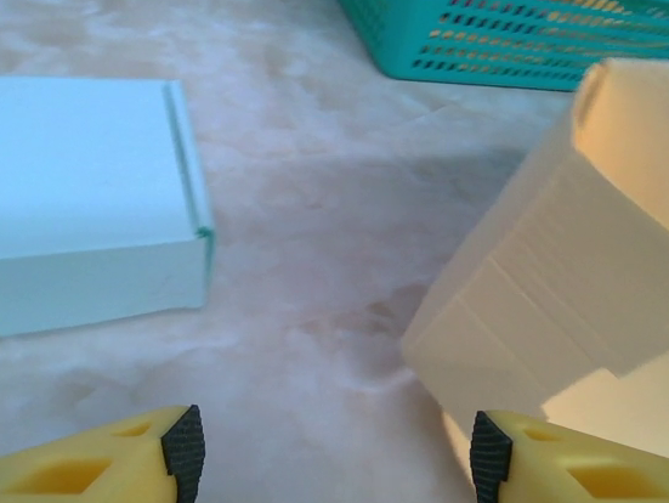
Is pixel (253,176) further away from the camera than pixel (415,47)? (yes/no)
No.
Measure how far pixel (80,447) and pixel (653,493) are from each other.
About 8.2 cm.
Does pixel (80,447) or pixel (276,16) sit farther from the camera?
Pixel (276,16).
